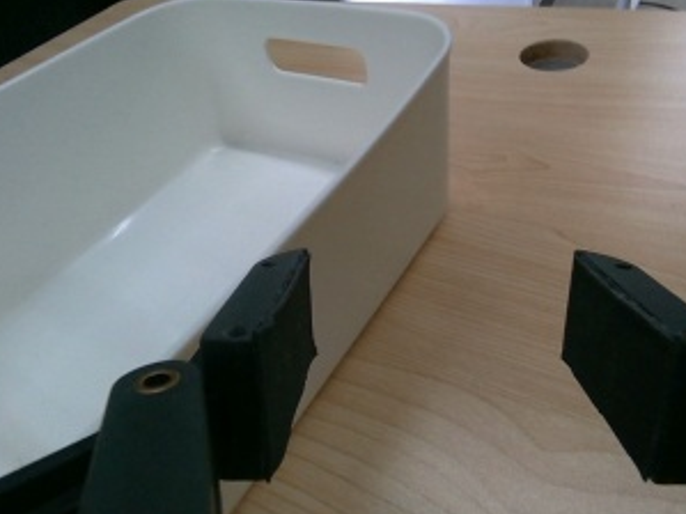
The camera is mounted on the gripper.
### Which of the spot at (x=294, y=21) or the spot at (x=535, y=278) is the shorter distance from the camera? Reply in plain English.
The spot at (x=535, y=278), I think.

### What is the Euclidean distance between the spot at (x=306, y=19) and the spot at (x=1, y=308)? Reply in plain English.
Estimated: 218 millimeters.

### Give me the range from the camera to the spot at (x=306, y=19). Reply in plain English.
About 260 millimeters.

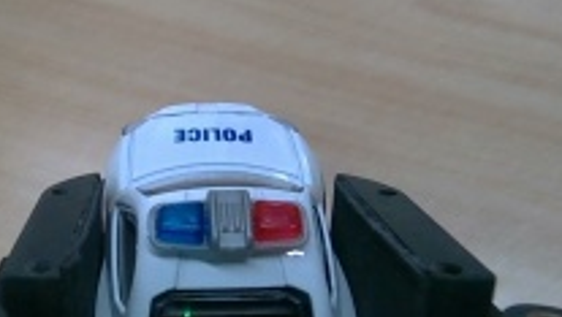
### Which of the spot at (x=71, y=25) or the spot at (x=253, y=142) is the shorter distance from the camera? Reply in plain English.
The spot at (x=253, y=142), I think.

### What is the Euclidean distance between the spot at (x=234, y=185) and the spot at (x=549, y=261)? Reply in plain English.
Estimated: 79 millimeters.

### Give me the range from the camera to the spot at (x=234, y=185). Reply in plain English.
About 87 millimeters.

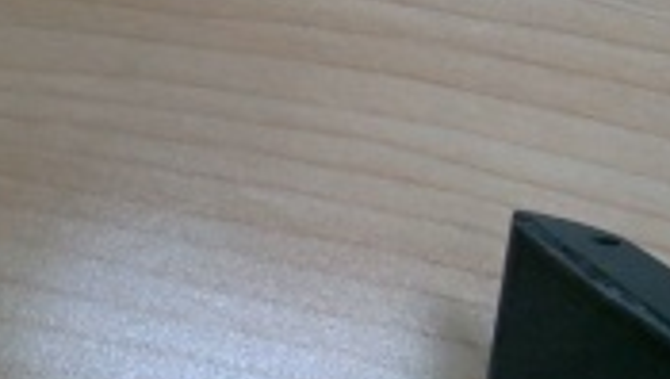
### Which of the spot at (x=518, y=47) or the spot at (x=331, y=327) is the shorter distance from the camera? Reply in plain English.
The spot at (x=331, y=327), I think.

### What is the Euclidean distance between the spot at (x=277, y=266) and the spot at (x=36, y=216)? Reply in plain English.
Estimated: 34 millimeters.

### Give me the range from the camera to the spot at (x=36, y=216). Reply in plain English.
About 109 millimeters.

